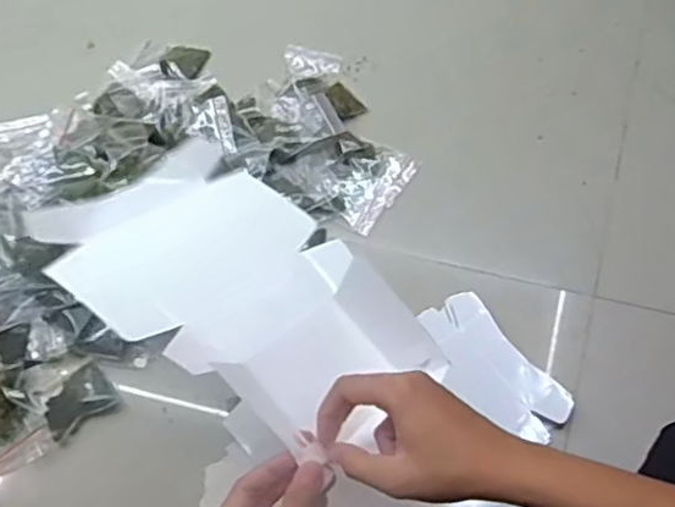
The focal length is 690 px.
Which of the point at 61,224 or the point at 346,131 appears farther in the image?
the point at 346,131

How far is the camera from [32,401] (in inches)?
28.56

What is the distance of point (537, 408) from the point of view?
24.84 inches

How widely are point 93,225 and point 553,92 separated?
1.774ft

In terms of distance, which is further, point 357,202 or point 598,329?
point 357,202

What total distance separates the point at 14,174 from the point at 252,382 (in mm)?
488

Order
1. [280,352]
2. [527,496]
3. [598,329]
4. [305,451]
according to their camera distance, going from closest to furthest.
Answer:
[527,496]
[305,451]
[280,352]
[598,329]

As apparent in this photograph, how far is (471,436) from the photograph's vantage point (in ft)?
1.28

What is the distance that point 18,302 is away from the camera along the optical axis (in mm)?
747

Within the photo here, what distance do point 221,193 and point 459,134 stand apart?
346mm

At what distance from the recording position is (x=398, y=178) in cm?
79.2

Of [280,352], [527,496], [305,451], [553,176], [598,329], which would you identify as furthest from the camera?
[553,176]

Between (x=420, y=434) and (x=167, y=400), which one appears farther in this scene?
(x=167, y=400)

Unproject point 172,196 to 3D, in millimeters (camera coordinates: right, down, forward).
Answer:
(-130, -45, 590)

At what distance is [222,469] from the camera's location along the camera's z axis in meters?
0.66

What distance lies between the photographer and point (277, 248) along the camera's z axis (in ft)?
1.82

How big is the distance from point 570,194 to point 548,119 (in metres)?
0.10

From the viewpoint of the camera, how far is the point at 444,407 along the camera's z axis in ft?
1.30

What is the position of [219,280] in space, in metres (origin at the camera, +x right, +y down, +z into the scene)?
(-0.086, 0.021, 0.534)

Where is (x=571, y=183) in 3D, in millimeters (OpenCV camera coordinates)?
(267, -80, 761)

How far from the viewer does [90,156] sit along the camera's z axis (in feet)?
2.68

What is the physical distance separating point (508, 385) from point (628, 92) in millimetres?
399

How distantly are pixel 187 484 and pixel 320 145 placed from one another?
15.17 inches
